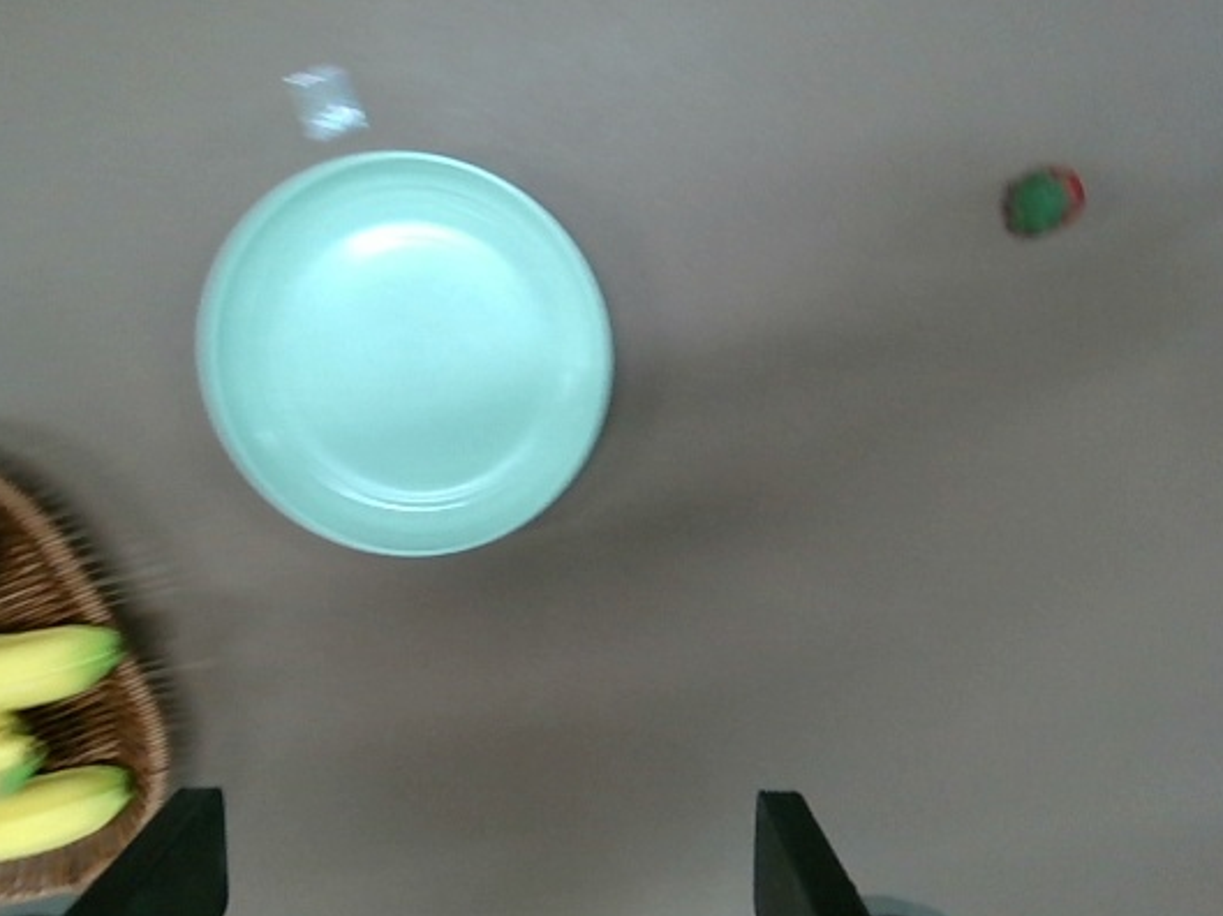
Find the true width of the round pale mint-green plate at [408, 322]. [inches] 7.9
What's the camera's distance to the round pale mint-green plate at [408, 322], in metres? 0.447
